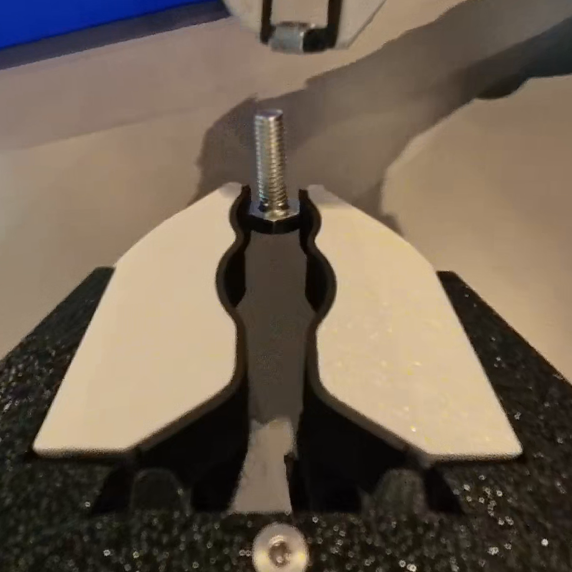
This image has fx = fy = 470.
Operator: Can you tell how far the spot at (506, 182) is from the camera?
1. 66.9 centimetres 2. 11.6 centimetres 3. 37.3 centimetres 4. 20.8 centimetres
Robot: 4.
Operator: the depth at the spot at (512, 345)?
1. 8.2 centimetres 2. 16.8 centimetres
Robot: 1.
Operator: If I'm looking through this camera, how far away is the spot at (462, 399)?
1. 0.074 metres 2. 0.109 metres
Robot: 1.
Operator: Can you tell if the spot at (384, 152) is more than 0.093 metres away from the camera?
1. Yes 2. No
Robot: 1.
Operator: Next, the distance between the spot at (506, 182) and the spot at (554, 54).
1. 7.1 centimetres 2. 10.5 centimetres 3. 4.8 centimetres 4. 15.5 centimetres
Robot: 2.
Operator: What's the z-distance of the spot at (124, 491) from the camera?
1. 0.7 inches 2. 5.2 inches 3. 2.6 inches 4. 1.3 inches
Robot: 3.
